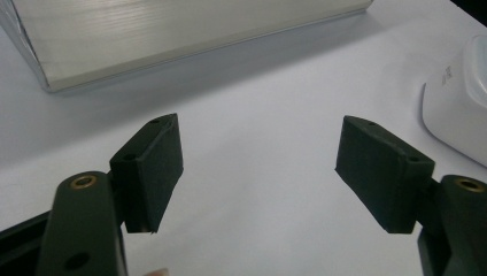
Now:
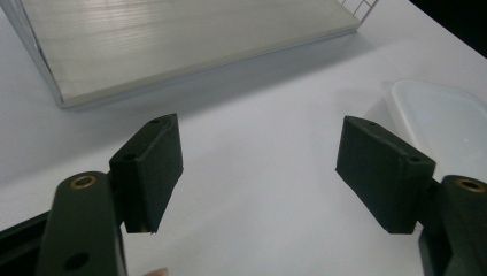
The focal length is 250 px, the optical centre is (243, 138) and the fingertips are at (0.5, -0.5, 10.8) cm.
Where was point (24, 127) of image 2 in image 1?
[7, 112]
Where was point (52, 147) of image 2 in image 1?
[38, 134]
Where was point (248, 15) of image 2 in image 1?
out of view
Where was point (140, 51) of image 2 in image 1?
[133, 30]
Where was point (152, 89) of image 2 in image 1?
[147, 71]
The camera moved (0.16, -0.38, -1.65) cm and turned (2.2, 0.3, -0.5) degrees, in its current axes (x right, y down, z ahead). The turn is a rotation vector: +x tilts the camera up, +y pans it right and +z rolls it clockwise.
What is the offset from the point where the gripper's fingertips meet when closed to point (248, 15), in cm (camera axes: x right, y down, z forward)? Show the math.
Match in image 1: out of view, so can't triangulate
Depth by eye ≈ 31.8 cm
Right of the camera = (x - centre x) · depth / focal length = (248 - 243) · 31.8 / 250 = 0.6 cm
Down from the camera = (y - centre y) · depth / focal length = (15 - 138) · 31.8 / 250 = -15.6 cm
Offset = (right, down, depth) - fingertips = (0.6, -15.6, 31.8) - (0.5, -0.5, 10.8) = (0.1, -15.1, 21.0) cm
Between the fingers? no
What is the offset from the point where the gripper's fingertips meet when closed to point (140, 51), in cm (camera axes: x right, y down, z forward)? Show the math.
Match in image 1: (133, 30)
Lens distortion: small
Corrected for the turn = (133, 30) rotated by (-2.2, -0.3, 0.5) degrees = (134, 40)
Parallax in y = 40 - 51 = -11 px
Pixels from centre = 40 - 138 = -98 px
Depth = (focal length · move down - pixels from centre · move ahead) / parallax = (250 · (-0.38) - (-98) · (-1.65)) / (-11) = (-95 - 161.7) / (-11) = -256.7 / (-11) = 23.3 cm
Right of the camera = (x - centre x) · depth / focal length = (140 - 243) · 23.3 / 250 = -9.6 cm
Down from the camera = (y - centre y) · depth / focal length = (51 - 138) · 23.3 / 250 = -8.1 cm
Offset = (right, down, depth) - fingertips = (-9.6, -8.1, 23.3) - (0.5, -0.5, 10.8) = (-10.1, -7.6, 12.5) cm
Between the fingers? no
